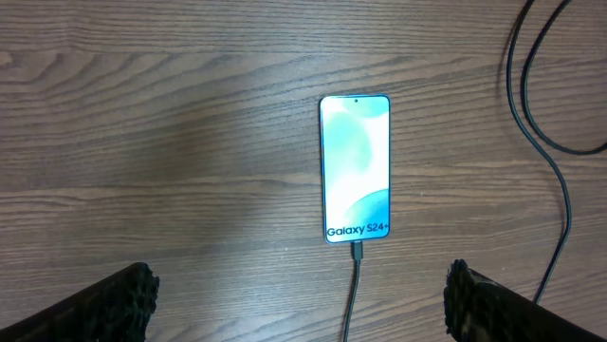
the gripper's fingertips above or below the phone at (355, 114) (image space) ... below
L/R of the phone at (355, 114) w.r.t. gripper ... right
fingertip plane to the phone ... 9.5 inches
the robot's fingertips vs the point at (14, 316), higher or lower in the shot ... higher
